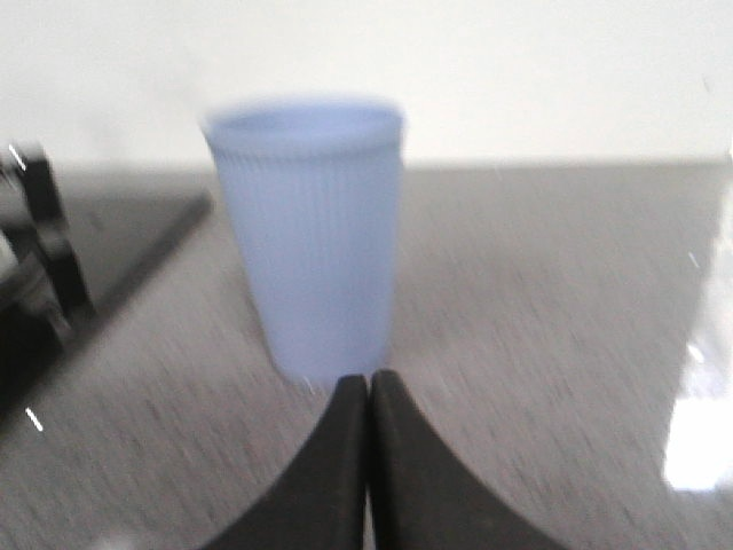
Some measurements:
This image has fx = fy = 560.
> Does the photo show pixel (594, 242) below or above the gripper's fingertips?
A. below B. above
B
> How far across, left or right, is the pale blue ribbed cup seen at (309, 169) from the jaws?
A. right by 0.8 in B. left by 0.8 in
B
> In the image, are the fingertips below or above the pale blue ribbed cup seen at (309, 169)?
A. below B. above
A
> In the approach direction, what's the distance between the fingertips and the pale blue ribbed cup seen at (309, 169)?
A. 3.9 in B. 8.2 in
A
